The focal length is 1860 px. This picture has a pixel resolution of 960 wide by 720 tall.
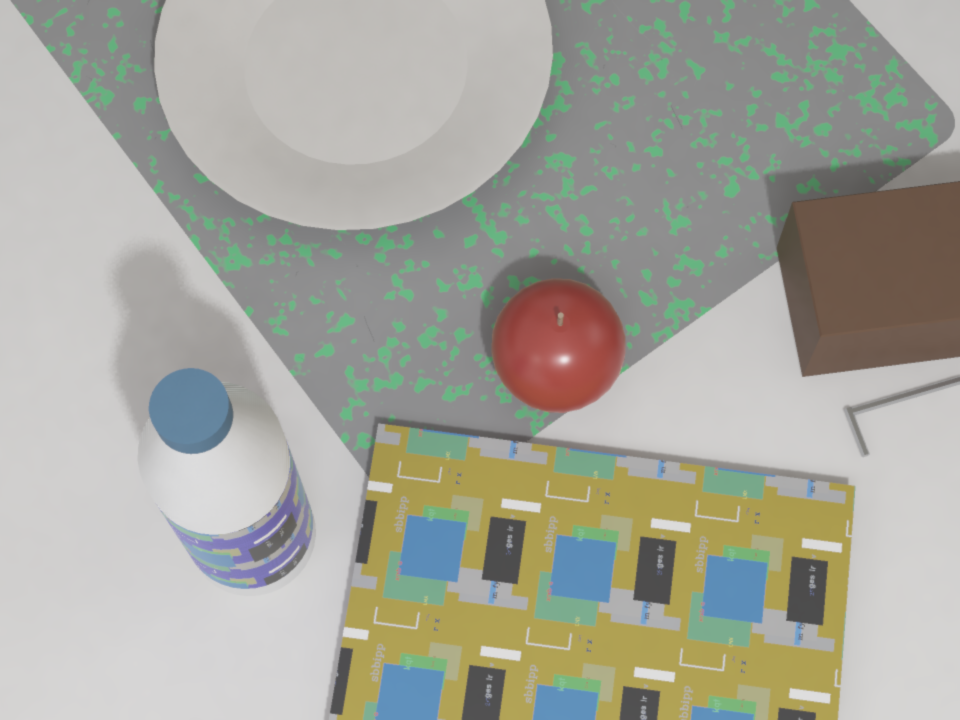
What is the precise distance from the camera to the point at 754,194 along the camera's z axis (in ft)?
3.051

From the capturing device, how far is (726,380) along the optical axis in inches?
35.33

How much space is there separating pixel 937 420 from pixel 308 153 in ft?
1.100

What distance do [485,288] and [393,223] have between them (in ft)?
0.182

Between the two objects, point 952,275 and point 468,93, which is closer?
point 952,275

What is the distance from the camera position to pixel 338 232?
926mm

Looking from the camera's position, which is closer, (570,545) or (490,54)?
(570,545)

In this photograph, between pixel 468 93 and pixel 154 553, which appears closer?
pixel 154 553

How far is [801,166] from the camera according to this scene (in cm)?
93.5

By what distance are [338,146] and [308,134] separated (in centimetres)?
1.7

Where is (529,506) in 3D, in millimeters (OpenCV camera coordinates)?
(23, 68, 864)

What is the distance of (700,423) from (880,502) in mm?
92

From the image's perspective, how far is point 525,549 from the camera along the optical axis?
0.857 metres

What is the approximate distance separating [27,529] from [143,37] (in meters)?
0.265

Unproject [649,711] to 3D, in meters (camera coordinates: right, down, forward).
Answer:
(0.076, 0.157, 0.831)

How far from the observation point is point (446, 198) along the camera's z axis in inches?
35.81

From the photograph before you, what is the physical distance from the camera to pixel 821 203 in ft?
2.844

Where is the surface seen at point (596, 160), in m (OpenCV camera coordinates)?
(0.059, -0.100, 0.937)

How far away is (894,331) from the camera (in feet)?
2.791

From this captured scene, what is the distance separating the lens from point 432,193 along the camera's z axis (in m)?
0.914

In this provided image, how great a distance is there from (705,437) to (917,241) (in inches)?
5.29
